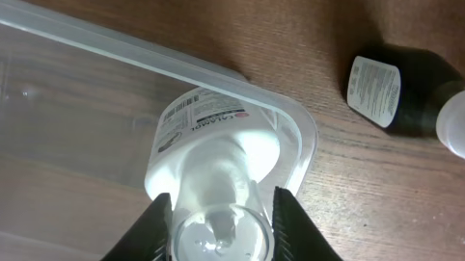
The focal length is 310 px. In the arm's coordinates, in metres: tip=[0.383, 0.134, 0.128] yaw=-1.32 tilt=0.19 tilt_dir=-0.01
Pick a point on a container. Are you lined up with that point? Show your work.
Container: pixel (41, 92)
Going straight down, the gripper lands at: (209, 210)
Offset right in the image ≈ -0.114 m
Offset up in the image ≈ 0.005 m
Image right, in the arm's axes = (cos(yaw), sin(yaw)) = (cos(-1.32), sin(-1.32)) = (0.248, -0.969)
Image up, in the arm's axes = (-sin(yaw), cos(yaw)) = (0.969, 0.248)
Move = offset right × image right + offset up × image up = -0.114 × (0.248, -0.969) + 0.005 × (0.969, 0.248) = (-0.023, 0.112) m
New position = tip + move = (0.383, 0.134) + (-0.023, 0.112) = (0.360, 0.246) m
Distance to move = √((-0.023)² + 0.112²) = 0.114 m
Lined up (within 0.02 m)? 0.114 ≥ 0.02, so no
